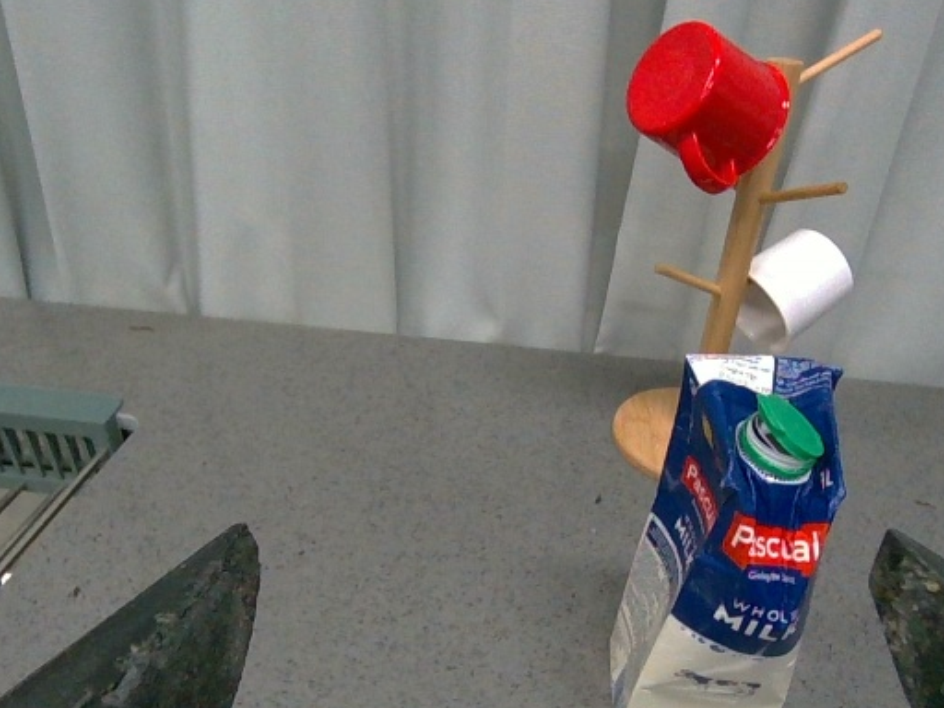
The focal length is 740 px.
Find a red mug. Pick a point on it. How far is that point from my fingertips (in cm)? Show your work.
Where the fingertips would meet: at (566, 552), depth ≈ 10.2 cm
Red mug: at (705, 104), depth ≈ 39.6 cm
Ahead = object depth − fingertip depth = 39.6 − 10.2 = 29.4 cm
Right of the fingertips ≈ 10.5 cm
Down from the fingertips ≈ -18.8 cm
Straight-line distance = √(ahead² + right² + down²) = √(29.4² + 10.5² + (-18.8)²) = 36.4 cm
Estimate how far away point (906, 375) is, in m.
0.707
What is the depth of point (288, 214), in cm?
67.6
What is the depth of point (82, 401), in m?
0.595
